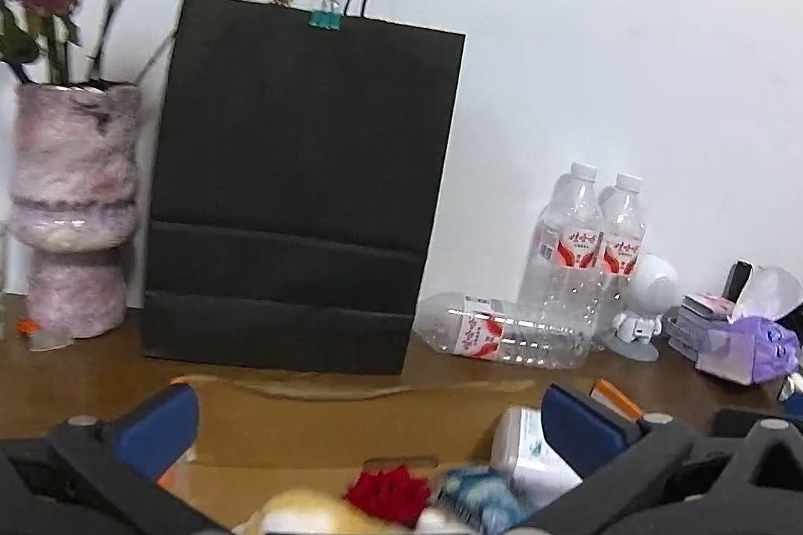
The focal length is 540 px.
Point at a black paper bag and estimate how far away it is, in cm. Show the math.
Position in the image: (305, 142)
Edge pixels: (268, 367), (320, 29)
Span in the image = sqrt((320 - 268)^2 + (367 - 29)^2) = 342 px
Physical span ≈ 31.7 cm
Depth = focal length * physical span / span in the image = 540 * 31.7 / 342 = 50.1 cm
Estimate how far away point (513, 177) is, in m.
0.628
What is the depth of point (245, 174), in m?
0.457
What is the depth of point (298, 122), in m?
0.456
